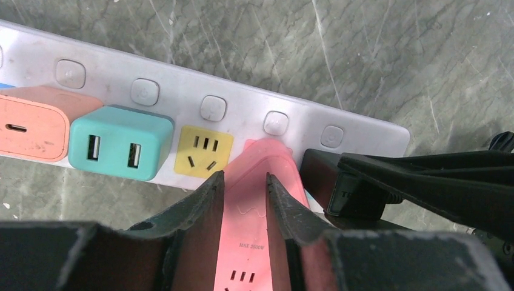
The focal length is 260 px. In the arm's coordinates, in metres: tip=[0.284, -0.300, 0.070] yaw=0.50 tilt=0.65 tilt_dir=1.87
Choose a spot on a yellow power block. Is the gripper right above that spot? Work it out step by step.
Yellow power block: pixel (204, 145)
Where the gripper would land: (245, 177)
Offset right in the picture ≈ -0.024 m
Offset up in the picture ≈ 0.013 m
Picture right, in the arm's axes = (cos(yaw), sin(yaw)) = (cos(0.50), sin(0.50)) = (0.878, 0.479)
Picture up, in the arm's axes = (-sin(yaw), cos(yaw)) = (-0.479, 0.878)
Move = offset right * picture right + offset up * picture up = -0.024 * (0.878, 0.479) + 0.013 * (-0.479, 0.878) = (-0.027, 0.000) m
Goal = tip + move = (0.284, -0.300) + (-0.027, 0.000) = (0.257, -0.300) m
Length of the move = sqrt((-0.027)^2 + 0.000^2) = 0.027 m
Lined up (within 0.02 m)? 0.027 >= 0.02, so no
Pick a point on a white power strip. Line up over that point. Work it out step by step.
White power strip: pixel (134, 82)
Where the gripper would land: (245, 177)
Offset right in the picture ≈ -0.063 m
Offset up in the picture ≈ 0.053 m
Picture right, in the arm's axes = (cos(yaw), sin(yaw)) = (cos(0.50), sin(0.50)) = (0.878, 0.479)
Picture up, in the arm's axes = (-sin(yaw), cos(yaw)) = (-0.479, 0.878)
Move = offset right * picture right + offset up * picture up = -0.063 * (0.878, 0.479) + 0.053 * (-0.479, 0.878) = (-0.081, 0.016) m
Goal = tip + move = (0.284, -0.300) + (-0.081, 0.016) = (0.203, -0.284) m
Length of the move = sqrt((-0.081)^2 + 0.016^2) = 0.083 m
Lined up before moving (within 0.02 m)? 0.083 >= 0.02, so no
